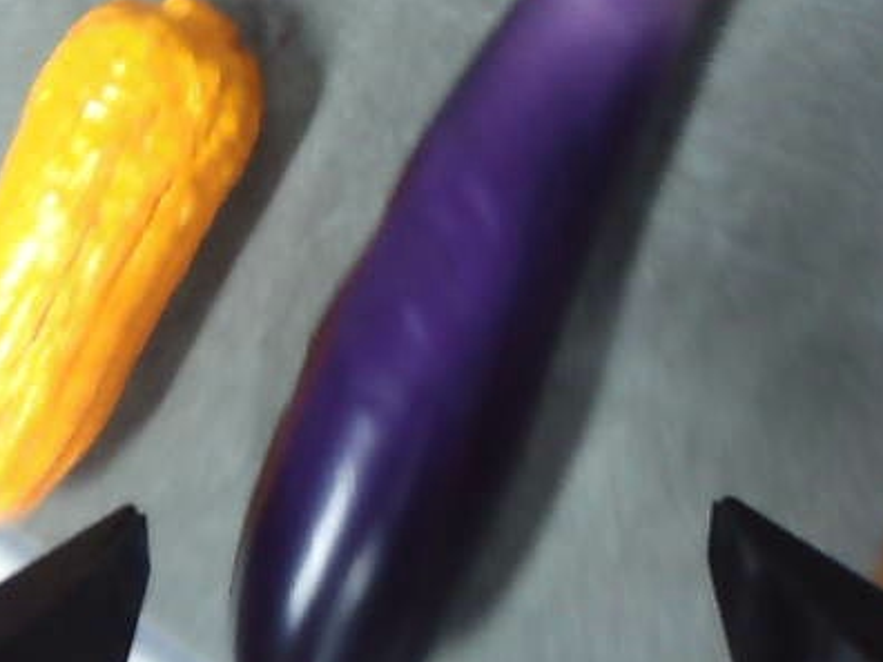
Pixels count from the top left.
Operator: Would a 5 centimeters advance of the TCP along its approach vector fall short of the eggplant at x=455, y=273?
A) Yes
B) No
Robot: A
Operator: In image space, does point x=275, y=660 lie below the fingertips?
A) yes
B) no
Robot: A
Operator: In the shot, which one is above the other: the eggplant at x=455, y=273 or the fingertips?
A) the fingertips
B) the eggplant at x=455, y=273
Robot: B
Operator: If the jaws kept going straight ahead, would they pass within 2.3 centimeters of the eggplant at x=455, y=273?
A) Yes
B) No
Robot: A
